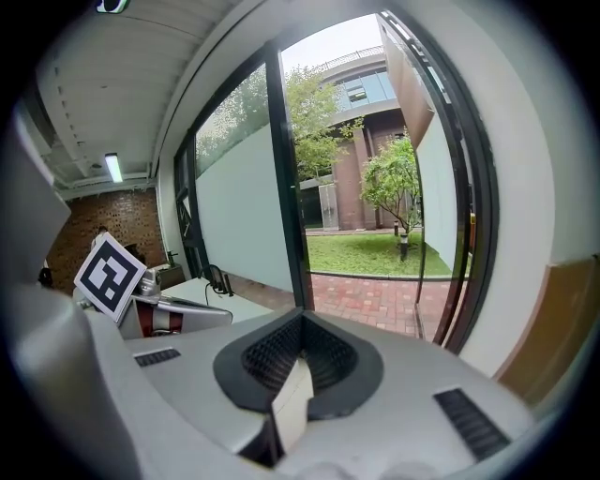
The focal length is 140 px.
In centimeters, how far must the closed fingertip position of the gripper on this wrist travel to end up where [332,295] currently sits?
196.9

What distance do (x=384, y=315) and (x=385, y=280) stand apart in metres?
0.808

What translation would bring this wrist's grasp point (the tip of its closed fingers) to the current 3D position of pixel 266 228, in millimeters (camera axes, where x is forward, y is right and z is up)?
(779, -216, 108)

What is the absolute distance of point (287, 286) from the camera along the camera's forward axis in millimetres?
897

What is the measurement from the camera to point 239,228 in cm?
107.4

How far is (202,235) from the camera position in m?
1.654

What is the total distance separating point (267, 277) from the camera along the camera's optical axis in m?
1.006

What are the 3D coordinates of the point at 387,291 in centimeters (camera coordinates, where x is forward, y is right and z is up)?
(168.9, 118.5, -74.6)

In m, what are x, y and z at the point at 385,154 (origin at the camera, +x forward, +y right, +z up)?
(3.102, 2.244, 2.204)

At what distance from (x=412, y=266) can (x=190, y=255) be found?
156.96 inches

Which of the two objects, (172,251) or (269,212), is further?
(172,251)

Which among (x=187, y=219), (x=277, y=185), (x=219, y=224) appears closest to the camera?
(x=277, y=185)

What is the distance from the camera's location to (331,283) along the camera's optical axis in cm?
220.8

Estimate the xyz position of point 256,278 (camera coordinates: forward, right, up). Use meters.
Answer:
(1.103, -0.371, -0.347)

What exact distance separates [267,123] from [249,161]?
27.7 centimetres

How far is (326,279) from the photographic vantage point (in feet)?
7.756

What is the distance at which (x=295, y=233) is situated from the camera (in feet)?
2.351

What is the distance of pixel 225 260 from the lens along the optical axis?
4.503ft

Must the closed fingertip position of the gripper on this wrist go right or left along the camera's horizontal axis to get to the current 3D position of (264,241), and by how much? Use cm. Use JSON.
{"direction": "left", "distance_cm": 23.9}

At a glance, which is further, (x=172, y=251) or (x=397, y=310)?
(x=172, y=251)

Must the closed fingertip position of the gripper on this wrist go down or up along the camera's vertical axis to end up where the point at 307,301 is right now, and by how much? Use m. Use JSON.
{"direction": "down", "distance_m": 0.326}

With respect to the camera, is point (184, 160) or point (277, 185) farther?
point (184, 160)

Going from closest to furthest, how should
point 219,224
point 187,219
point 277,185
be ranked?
1. point 277,185
2. point 219,224
3. point 187,219

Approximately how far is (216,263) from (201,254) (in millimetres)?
318

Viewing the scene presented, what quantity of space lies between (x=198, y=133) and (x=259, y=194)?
154.2 cm

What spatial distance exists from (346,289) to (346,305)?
37.9 centimetres

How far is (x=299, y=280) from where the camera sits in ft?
2.490
